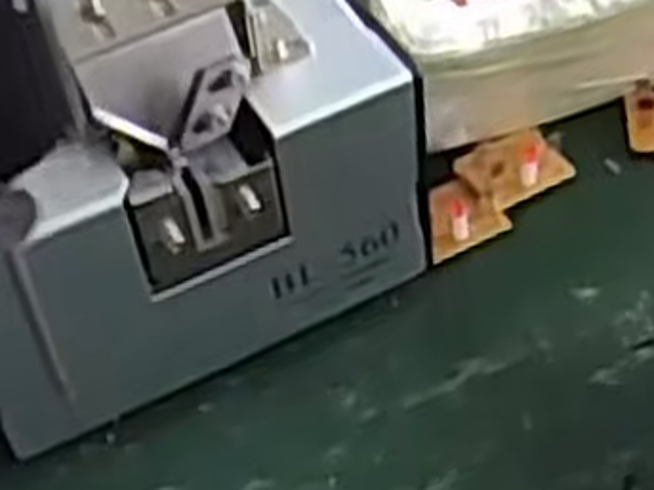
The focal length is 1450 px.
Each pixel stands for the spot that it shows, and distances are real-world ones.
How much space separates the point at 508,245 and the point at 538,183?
23 millimetres

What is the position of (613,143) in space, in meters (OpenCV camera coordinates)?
(0.087, -0.031, 0.437)

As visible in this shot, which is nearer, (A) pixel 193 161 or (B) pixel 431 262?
(A) pixel 193 161

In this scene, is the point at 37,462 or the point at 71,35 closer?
the point at 71,35

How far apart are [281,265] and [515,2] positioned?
92 mm

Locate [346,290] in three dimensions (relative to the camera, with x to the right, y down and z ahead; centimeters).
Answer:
(0.5, 1.2, 39.5)

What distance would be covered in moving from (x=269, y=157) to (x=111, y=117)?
0.04 m

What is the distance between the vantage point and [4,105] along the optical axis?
0.669 feet

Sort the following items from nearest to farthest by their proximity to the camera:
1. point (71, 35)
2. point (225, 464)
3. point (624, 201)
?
point (71, 35), point (225, 464), point (624, 201)

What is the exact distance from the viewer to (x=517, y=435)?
37.4 centimetres

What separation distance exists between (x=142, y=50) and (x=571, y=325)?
0.14m

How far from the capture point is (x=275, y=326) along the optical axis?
38.9 cm

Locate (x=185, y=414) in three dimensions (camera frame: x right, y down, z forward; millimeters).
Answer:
(-37, 45, 391)

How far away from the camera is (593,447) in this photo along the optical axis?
0.37 meters

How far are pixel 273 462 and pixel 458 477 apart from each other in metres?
0.05

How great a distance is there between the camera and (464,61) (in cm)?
37.7

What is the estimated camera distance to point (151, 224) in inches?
13.68

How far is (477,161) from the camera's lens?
42.6cm

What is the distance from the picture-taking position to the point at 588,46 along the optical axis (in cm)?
40.1

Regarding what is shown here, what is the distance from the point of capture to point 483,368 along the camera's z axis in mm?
388

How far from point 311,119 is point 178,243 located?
0.04 m

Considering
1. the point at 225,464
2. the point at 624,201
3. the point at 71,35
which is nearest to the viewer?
the point at 71,35

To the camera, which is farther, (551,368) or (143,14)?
(551,368)
